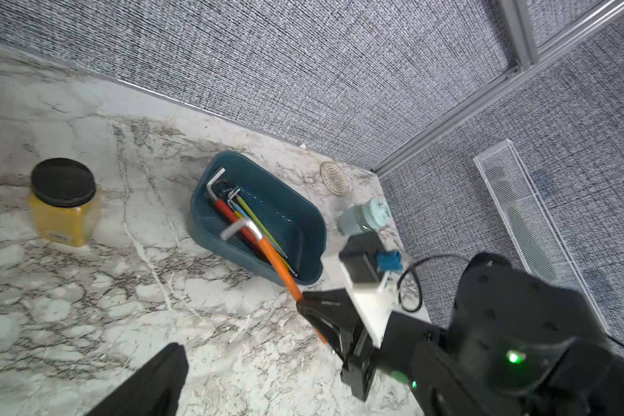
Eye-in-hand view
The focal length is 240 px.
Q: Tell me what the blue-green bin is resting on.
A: The blue-green bin is resting on a white marble-patterned surface.
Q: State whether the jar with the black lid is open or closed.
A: closed
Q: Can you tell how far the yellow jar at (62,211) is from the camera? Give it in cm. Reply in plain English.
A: Roughly 21.6 cm from the viewpoint.
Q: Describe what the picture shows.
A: A black robot arm's gripper holds an orange-handled tool over a blue-green bin of tools on a marble-patterned surface, with a yellow jar to the left and grey fabric-like panels behind.
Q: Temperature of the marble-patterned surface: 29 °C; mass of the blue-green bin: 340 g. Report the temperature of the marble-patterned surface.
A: 29 °C
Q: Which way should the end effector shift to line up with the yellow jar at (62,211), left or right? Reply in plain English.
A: My answer: left.
